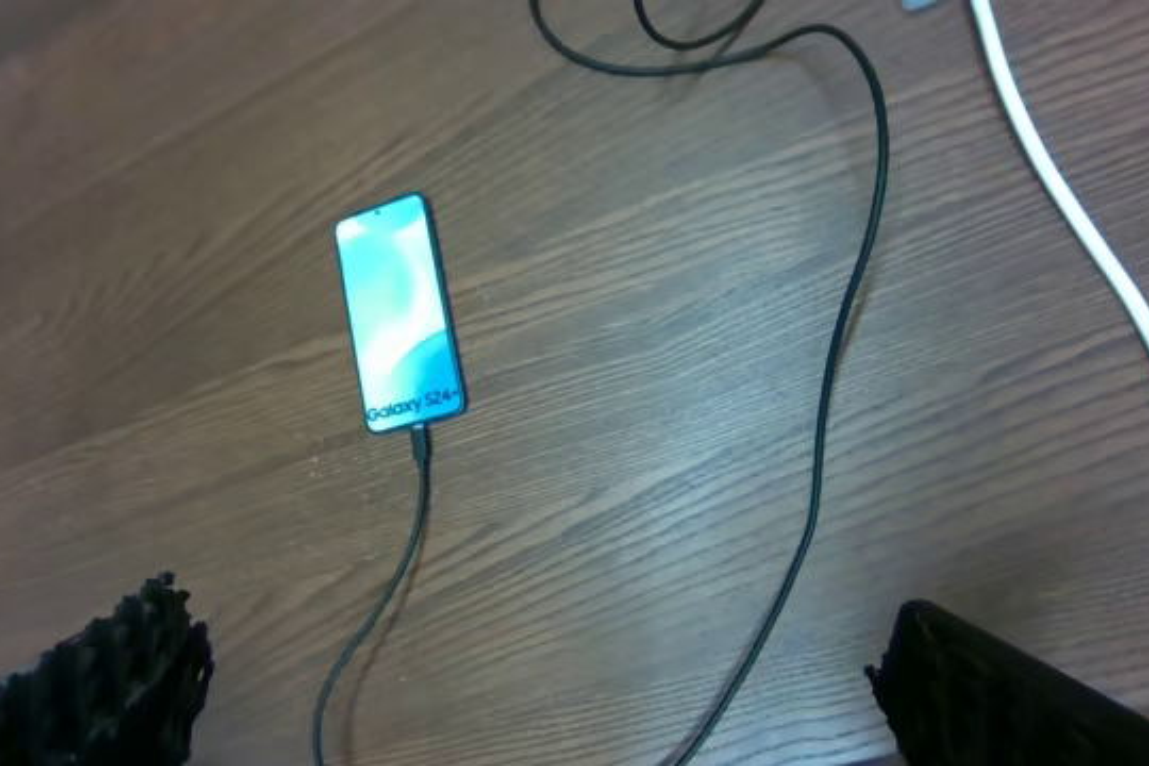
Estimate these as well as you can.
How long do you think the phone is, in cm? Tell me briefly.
Looks like 15.8 cm.
